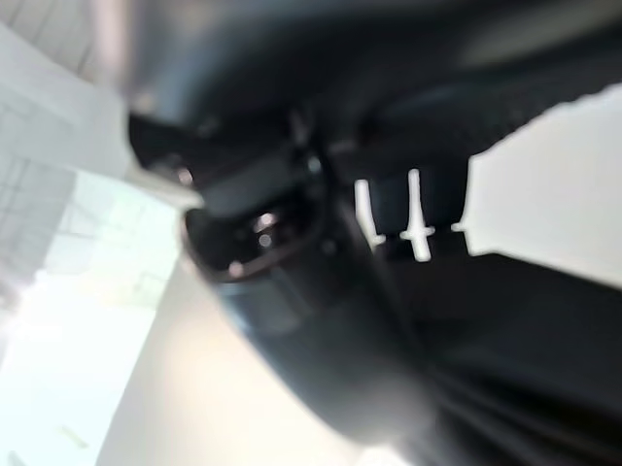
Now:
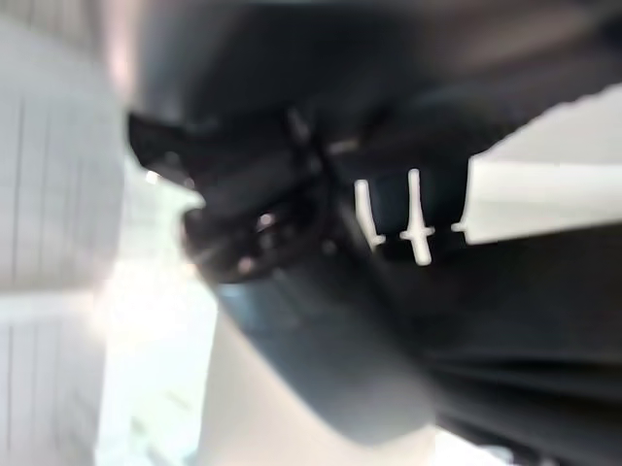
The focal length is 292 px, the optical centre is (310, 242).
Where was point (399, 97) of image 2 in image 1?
on the gripper
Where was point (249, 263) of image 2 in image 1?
moved
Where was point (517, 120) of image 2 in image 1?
on the gripper
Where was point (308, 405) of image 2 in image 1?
moved
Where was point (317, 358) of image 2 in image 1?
moved
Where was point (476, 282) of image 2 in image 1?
on the gripper
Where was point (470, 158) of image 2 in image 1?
on the gripper
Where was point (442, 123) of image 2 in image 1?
on the gripper
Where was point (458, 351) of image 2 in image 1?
on the gripper
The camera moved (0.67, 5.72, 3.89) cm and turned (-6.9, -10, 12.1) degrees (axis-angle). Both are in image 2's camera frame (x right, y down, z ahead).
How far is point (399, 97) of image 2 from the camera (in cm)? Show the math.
Same point in image 1: it moves with the camera, so can't triangulate
Depth by eye ≈ 5.7 cm
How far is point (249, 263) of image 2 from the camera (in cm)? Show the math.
Same point in image 1: it moved, so can't triangulate
Depth by eye ≈ 6.2 cm
